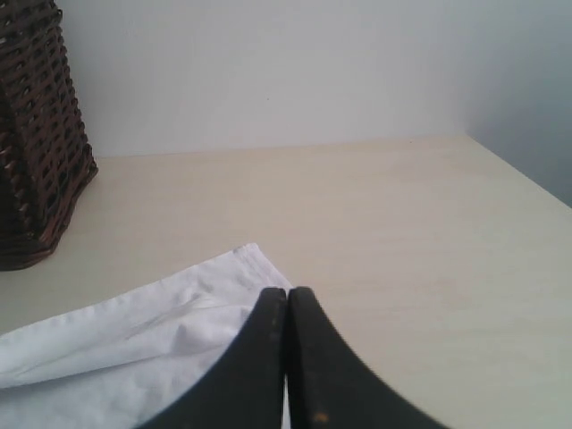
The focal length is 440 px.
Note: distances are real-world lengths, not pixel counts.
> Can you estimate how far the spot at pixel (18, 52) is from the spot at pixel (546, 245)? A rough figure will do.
0.53m
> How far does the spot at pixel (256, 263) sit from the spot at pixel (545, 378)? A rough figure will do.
0.25m
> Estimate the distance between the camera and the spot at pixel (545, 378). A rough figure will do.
0.32m
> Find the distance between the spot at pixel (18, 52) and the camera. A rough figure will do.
0.37m
